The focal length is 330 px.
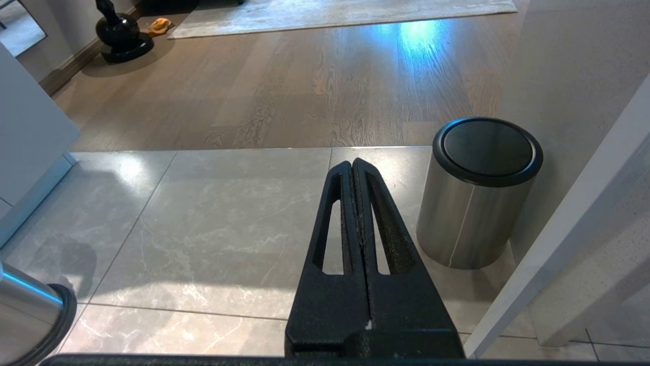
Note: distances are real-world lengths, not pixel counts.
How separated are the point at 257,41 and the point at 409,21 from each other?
0.817m

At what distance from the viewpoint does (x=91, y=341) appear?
2.562 feet

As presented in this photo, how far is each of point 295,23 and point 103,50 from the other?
111.7 centimetres

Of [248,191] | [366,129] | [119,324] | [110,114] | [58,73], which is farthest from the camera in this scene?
[58,73]

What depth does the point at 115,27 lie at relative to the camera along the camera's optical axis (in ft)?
5.715

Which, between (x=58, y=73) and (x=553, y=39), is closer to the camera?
(x=553, y=39)

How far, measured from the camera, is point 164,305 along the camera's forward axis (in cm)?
82.1

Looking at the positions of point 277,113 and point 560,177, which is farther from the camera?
point 277,113

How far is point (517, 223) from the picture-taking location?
0.801 m

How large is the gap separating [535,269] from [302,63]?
145.5cm

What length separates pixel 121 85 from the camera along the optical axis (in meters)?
1.605

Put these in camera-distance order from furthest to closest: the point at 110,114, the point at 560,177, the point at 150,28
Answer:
the point at 150,28 → the point at 110,114 → the point at 560,177

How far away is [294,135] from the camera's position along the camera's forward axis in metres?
1.210

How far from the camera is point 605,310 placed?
0.530m

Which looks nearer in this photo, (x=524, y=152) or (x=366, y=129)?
(x=524, y=152)

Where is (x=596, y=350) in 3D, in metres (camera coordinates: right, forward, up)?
(0.543, 0.654, -0.332)

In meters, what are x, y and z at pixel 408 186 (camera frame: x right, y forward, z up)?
(0.244, 0.990, -0.003)

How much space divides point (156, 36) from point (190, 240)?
159.7cm

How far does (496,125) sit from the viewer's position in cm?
68.8

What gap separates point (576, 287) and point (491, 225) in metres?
0.177

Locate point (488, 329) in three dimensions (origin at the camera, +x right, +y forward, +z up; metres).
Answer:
(0.199, 0.402, -0.178)

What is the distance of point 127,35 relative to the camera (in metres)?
1.763

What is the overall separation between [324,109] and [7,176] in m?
1.043
